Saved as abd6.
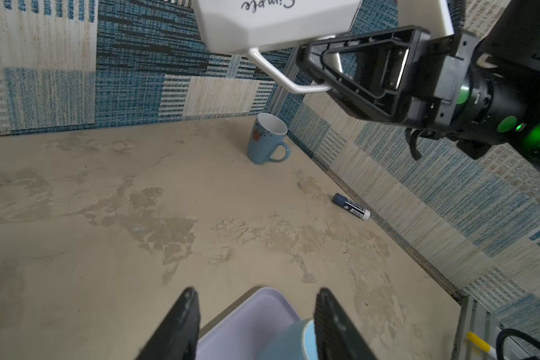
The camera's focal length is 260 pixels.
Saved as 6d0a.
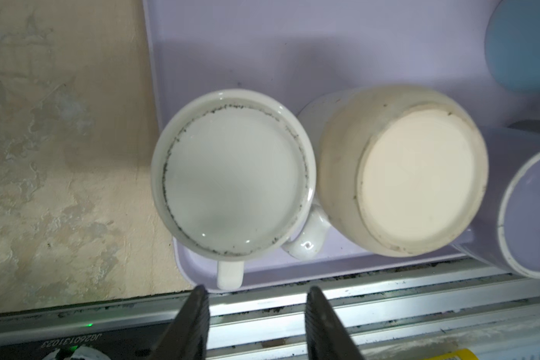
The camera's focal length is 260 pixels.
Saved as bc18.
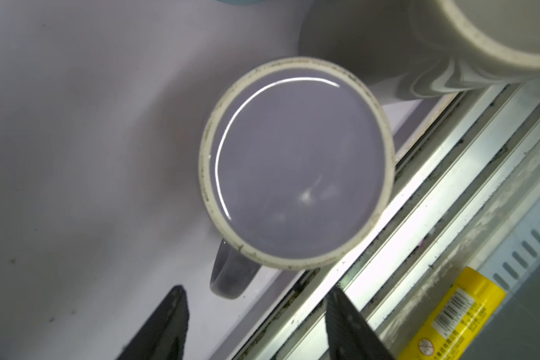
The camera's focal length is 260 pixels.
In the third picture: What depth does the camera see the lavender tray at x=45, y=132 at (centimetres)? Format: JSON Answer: {"estimate_cm": 17}
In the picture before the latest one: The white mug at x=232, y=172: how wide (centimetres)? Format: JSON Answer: {"estimate_cm": 8}
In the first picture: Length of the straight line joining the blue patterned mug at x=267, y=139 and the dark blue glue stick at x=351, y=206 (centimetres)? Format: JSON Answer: {"estimate_cm": 27}
